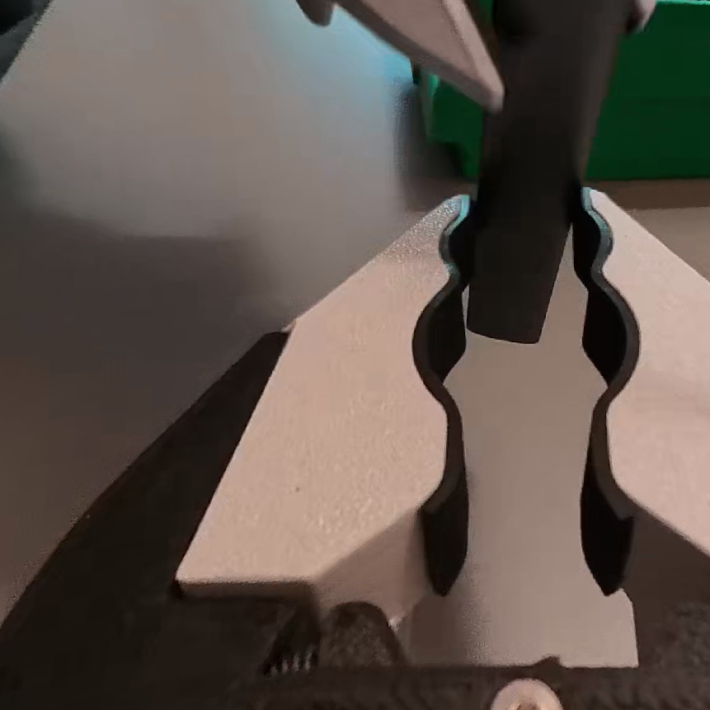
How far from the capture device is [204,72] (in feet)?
1.331

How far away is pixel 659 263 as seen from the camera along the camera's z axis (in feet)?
0.321

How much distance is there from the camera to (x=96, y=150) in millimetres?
352

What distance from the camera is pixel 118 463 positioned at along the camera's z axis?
236 millimetres

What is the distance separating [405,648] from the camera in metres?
0.192

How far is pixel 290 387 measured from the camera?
9.0 cm

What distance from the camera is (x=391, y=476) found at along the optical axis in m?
0.077

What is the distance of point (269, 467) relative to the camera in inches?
3.20
